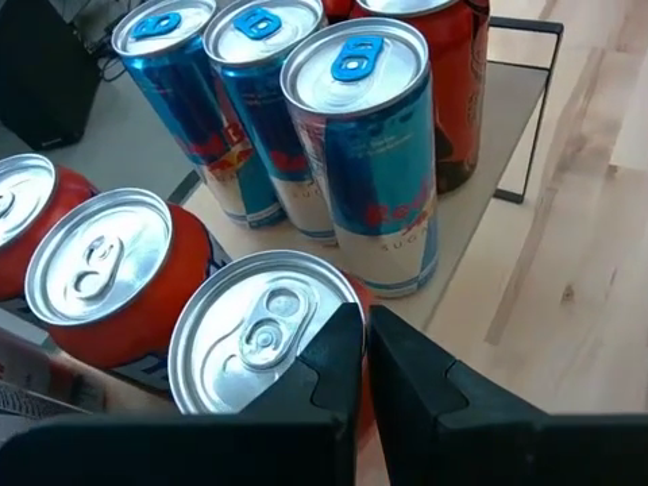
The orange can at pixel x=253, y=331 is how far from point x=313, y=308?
About 17 millimetres

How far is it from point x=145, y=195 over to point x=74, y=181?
About 51 millimetres

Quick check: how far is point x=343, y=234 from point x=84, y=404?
About 163 millimetres

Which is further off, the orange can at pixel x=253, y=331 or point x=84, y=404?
Point x=84, y=404

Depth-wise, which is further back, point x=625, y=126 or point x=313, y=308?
Point x=625, y=126

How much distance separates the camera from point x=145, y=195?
About 158 millimetres

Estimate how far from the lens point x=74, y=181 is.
About 186 millimetres

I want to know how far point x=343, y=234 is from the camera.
About 205 millimetres

